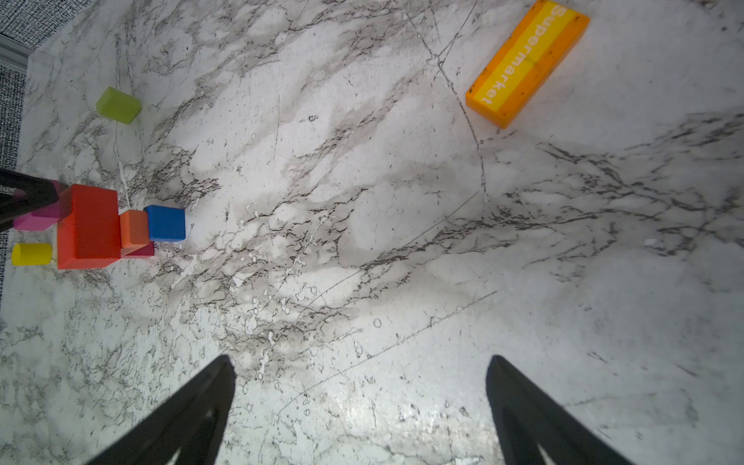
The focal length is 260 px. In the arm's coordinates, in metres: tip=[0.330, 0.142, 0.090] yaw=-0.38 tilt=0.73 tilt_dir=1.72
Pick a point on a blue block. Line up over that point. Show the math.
Blue block: at (166, 220)
Going straight down, the gripper lands at: (409, 326)
Error right in the image ≈ -0.228 m
Error up in the image ≈ 0.076 m
Image right, in the arm's axes = (cos(yaw), sin(yaw)) = (cos(-0.38), sin(-0.38)) = (0.929, -0.371)
Image up, in the arm's axes = (-sin(yaw), cos(yaw)) = (0.371, 0.929)
Move = error right · image right + error up · image up = -0.228 · (0.929, -0.371) + 0.076 · (0.371, 0.929) = (-0.184, 0.155) m
Goal = tip + move = (0.330, 0.142) + (-0.184, 0.155) = (0.146, 0.297) m
Distance to move = √((-0.184)² + 0.155²) = 0.241 m
Lined up to begin with (within 0.02 m)? 0.241 ≥ 0.02, so no
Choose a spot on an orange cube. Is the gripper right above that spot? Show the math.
Orange cube: at (133, 220)
Going straight down, the gripper lands at: (409, 326)
Error right in the image ≈ -0.232 m
Error up in the image ≈ 0.073 m
Image right, in the arm's axes = (cos(yaw), sin(yaw)) = (cos(-0.38), sin(-0.38)) = (0.929, -0.371)
Image up, in the arm's axes = (-sin(yaw), cos(yaw)) = (0.371, 0.929)
Move = error right · image right + error up · image up = -0.232 · (0.929, -0.371) + 0.073 · (0.371, 0.929) = (-0.188, 0.154) m
Goal = tip + move = (0.330, 0.142) + (-0.188, 0.154) = (0.142, 0.296) m
Distance to move = √((-0.188)² + 0.154²) = 0.243 m
Lined up (within 0.02 m)? 0.243 ≥ 0.02, so no
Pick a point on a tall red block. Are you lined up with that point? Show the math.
Tall red block: at (89, 233)
Going straight down, the gripper lands at: (409, 326)
Error right in the image ≈ -0.243 m
Error up in the image ≈ 0.060 m
Image right, in the arm's axes = (cos(yaw), sin(yaw)) = (cos(-0.38), sin(-0.38)) = (0.929, -0.371)
Image up, in the arm's axes = (-sin(yaw), cos(yaw)) = (0.371, 0.929)
Move = error right · image right + error up · image up = -0.243 · (0.929, -0.371) + 0.060 · (0.371, 0.929) = (-0.203, 0.146) m
Goal = tip + move = (0.330, 0.142) + (-0.203, 0.146) = (0.127, 0.288) m
Distance to move = √((-0.203)² + 0.146²) = 0.250 m
Lined up (within 0.02 m)? 0.250 ≥ 0.02, so no
